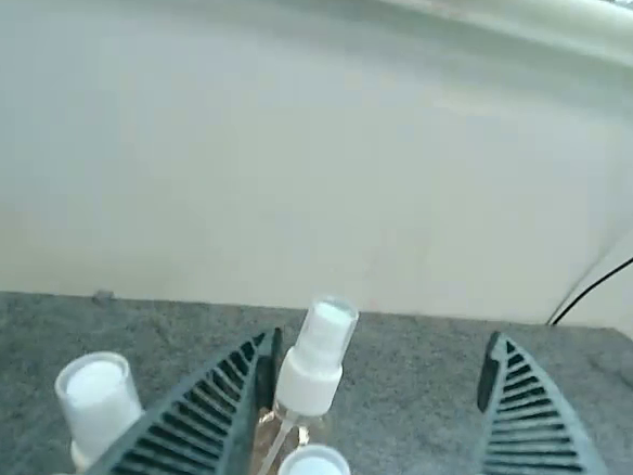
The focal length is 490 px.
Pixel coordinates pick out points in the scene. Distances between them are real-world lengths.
[request] Checking: how far is pixel [267, 55] from pixel [116, 243]? Tell me briefly.
[reply] About 16.0 cm, straight-line.
[request] What's the z-distance of pixel [116, 243] from the camera? Tell me briefly.
[reply] Its depth is about 33.3 cm.
[request] Pixel [314, 429]: more than 8.6 cm from the lens or not?
[reply] Yes.
[request] Measure pixel [309, 31] to pixel [314, 429], straight line. Tell me briefly.
[reply] approx 21.1 cm
[request] Give the 3D distance separating pixel [276, 110] and pixel [73, 10]. Tell me briefly.
[reply] Best guess: 11.7 cm.
